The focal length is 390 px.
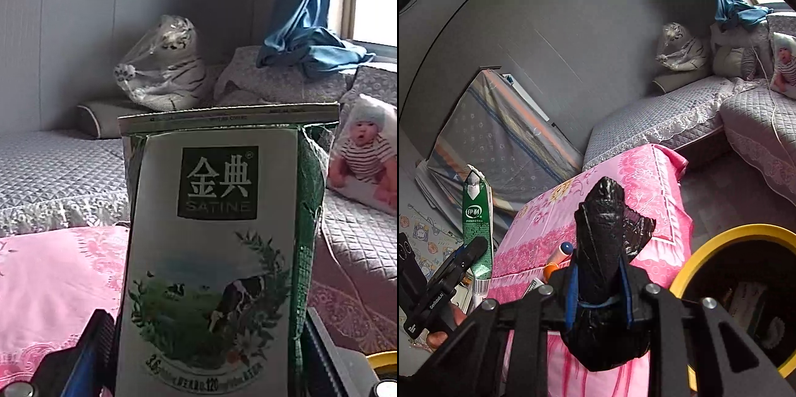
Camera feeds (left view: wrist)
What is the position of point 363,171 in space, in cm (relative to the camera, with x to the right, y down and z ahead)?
(55.9, -9.5, 123.3)

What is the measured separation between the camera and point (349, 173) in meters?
1.273

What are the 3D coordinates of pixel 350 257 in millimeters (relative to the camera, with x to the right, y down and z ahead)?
(363, 139, 872)

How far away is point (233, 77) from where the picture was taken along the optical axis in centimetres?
201.9

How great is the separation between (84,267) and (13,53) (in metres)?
1.570

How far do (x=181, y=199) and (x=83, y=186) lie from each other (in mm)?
1087

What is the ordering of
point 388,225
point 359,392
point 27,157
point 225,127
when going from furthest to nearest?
point 27,157, point 388,225, point 225,127, point 359,392

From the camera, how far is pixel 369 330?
0.820 metres

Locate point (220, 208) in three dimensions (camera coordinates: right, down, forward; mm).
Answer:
(6, 3, 114)

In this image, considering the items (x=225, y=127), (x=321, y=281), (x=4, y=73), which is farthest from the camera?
(x=4, y=73)

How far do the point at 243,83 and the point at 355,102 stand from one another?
27.32 inches

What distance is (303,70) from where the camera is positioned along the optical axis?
1718mm

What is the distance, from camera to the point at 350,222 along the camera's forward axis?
1.054m

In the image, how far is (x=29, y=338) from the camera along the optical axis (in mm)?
381

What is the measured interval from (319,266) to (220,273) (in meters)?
0.892

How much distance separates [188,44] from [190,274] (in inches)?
76.09

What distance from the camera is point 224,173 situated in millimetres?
120

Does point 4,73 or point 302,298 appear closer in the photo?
point 302,298

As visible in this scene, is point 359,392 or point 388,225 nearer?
point 359,392

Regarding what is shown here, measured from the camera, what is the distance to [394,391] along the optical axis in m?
0.071

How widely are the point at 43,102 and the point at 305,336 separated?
198.2 cm

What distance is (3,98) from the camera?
1.697 meters
